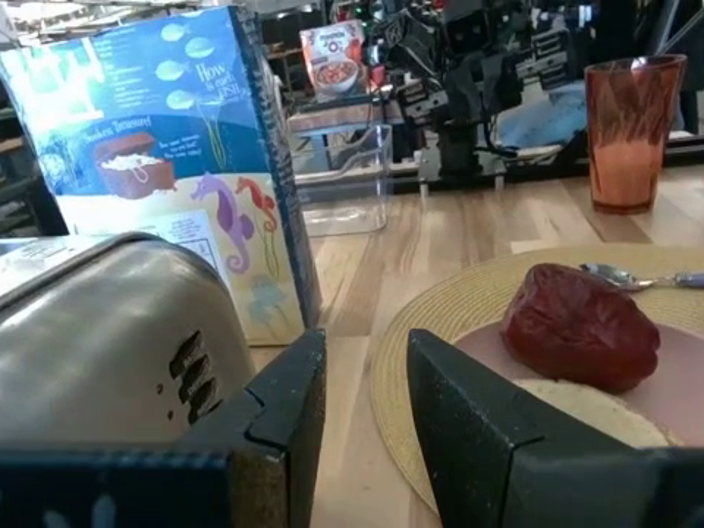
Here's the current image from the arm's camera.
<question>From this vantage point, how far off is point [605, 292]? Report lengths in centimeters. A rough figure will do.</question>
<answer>29 centimeters</answer>
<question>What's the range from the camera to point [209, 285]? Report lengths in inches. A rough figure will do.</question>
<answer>7 inches</answer>
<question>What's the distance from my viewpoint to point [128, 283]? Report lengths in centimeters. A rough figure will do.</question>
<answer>15 centimeters</answer>
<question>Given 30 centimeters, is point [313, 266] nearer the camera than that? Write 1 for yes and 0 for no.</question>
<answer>0</answer>
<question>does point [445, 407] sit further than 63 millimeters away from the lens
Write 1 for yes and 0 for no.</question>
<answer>1</answer>
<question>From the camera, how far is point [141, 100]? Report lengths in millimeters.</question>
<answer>338 millimeters</answer>
